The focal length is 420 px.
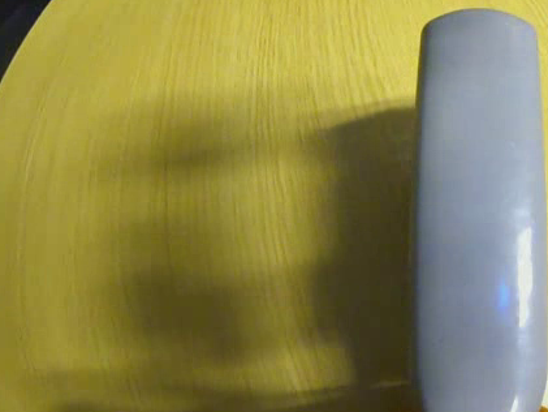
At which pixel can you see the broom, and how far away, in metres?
(479, 239), 0.089 metres

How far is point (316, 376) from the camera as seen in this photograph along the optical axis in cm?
15.6

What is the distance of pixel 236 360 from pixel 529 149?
14.5 cm

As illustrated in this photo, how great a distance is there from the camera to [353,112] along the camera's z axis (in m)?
0.194

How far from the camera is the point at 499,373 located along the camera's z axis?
7.8 centimetres

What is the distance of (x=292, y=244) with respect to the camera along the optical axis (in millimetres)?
177

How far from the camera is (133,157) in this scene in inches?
8.49

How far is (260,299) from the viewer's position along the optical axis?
0.173m

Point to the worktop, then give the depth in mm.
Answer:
(172, 134), 215 mm

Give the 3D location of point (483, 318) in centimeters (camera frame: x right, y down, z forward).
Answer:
(4.6, 3.0, 8.4)

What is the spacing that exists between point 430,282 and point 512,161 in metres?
0.041

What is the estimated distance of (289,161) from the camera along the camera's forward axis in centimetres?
19.3

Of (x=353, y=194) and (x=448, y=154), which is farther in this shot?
(x=353, y=194)

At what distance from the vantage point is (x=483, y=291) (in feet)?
0.280

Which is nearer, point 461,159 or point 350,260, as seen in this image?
point 461,159

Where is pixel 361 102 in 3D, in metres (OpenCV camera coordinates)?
(0.039, -0.057, 0.195)

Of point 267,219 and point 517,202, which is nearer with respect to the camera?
point 517,202

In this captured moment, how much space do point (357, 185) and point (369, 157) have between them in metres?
0.017

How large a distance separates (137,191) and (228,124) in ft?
0.193
